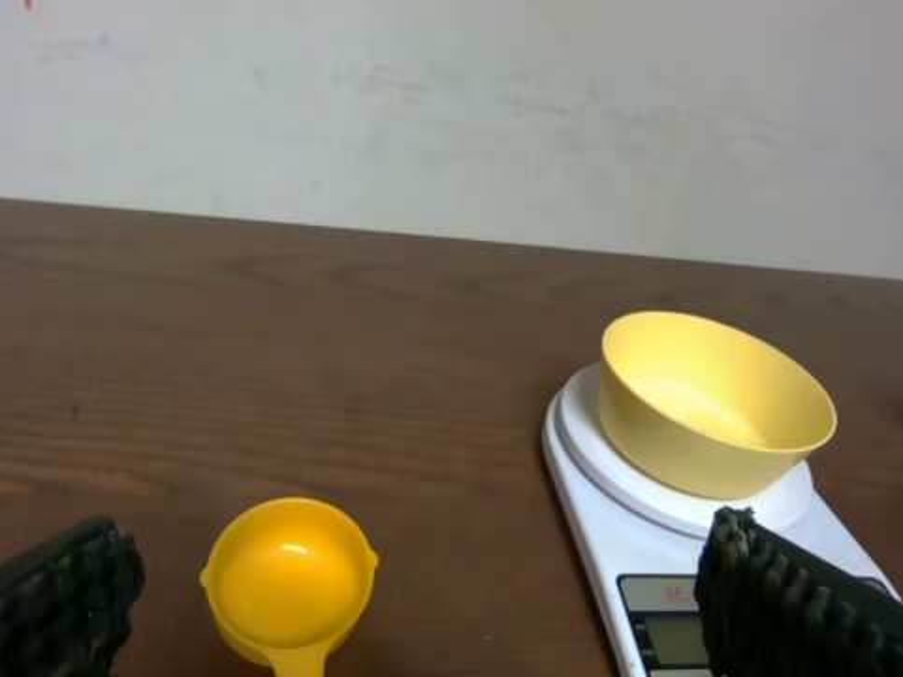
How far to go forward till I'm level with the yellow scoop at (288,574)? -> Around 11.8 cm
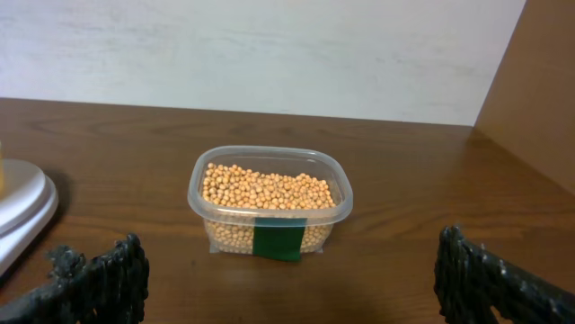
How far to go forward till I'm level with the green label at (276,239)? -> Around 14.8 cm
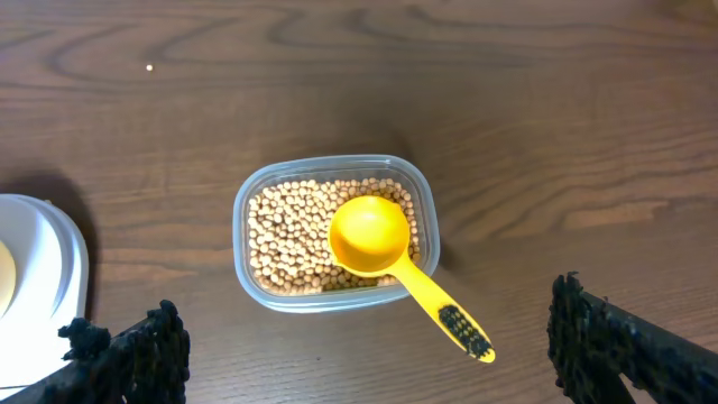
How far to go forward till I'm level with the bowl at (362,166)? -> Around 21.9 cm
